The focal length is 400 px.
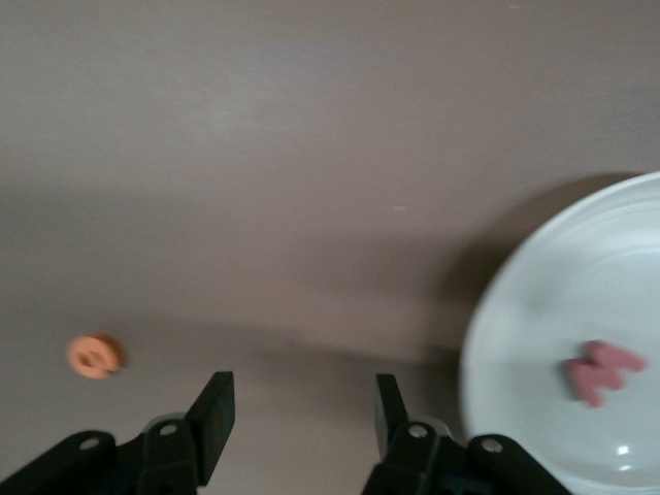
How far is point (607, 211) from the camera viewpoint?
0.190 meters

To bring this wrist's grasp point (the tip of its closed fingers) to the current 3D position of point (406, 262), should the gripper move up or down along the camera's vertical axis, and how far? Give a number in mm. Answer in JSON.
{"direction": "up", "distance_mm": 53}

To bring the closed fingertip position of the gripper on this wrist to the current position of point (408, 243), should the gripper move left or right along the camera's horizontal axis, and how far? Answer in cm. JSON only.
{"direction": "right", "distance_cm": 5.1}

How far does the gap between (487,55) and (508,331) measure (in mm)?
139

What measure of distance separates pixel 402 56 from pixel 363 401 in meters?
0.187

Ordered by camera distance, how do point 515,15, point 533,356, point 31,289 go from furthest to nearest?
point 31,289
point 533,356
point 515,15

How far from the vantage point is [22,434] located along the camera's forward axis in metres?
0.254

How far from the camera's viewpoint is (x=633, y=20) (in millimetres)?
185

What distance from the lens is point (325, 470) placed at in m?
0.239

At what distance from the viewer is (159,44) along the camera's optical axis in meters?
0.205

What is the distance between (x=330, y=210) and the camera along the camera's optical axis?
21.2cm

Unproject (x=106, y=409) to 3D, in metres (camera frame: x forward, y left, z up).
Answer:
(0.245, 0.140, -0.100)

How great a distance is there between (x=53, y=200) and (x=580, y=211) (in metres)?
0.275

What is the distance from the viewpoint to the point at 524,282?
199 mm

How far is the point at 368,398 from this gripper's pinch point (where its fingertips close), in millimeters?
76

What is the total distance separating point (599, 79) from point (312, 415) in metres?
0.231

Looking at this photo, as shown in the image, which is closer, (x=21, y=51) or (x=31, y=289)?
(x=21, y=51)

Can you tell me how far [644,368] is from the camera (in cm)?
20.8

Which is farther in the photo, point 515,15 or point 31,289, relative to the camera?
point 31,289

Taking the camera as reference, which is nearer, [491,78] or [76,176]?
[491,78]

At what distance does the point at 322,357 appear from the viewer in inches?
8.92

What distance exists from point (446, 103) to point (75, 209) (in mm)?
210

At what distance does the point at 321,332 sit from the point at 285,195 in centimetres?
7.9

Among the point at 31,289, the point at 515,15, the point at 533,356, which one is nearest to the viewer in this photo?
the point at 515,15

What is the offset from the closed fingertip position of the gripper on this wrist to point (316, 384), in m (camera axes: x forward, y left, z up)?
(0.066, -0.001, -0.018)

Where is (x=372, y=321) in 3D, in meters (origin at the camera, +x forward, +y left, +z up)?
(0.220, -0.022, -0.040)

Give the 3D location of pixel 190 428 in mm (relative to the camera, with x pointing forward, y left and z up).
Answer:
(117, 42, -53)
